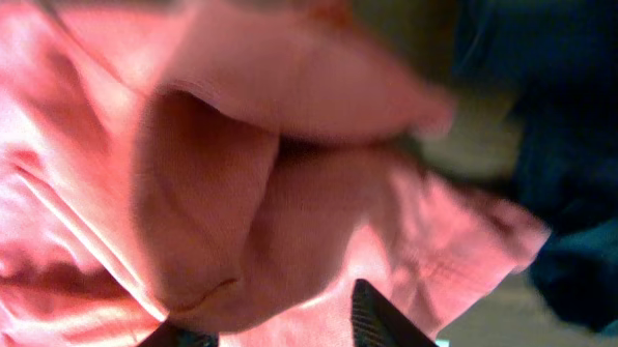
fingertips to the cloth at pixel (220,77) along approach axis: 72 millimetres
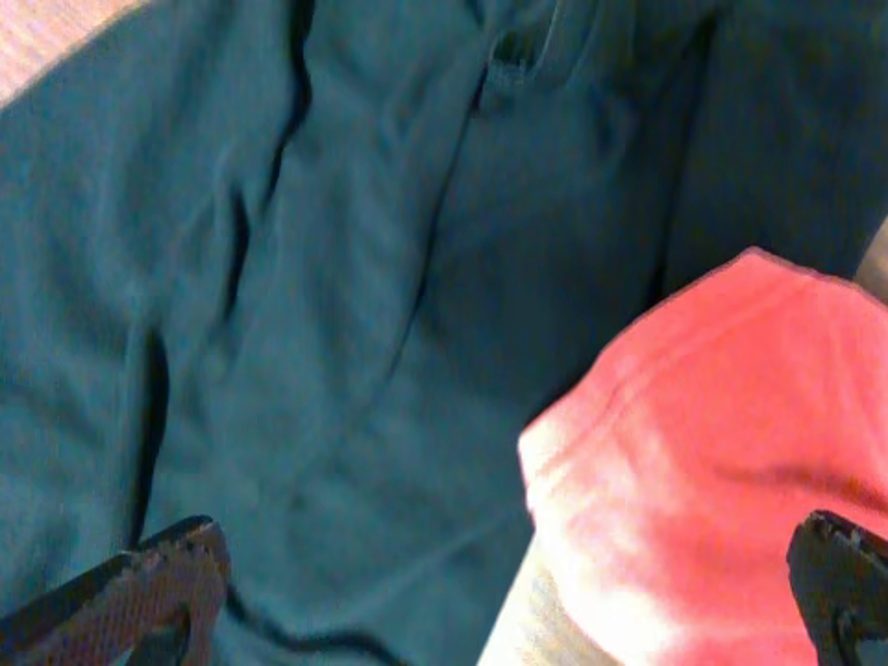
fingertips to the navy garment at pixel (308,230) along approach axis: 116 millimetres
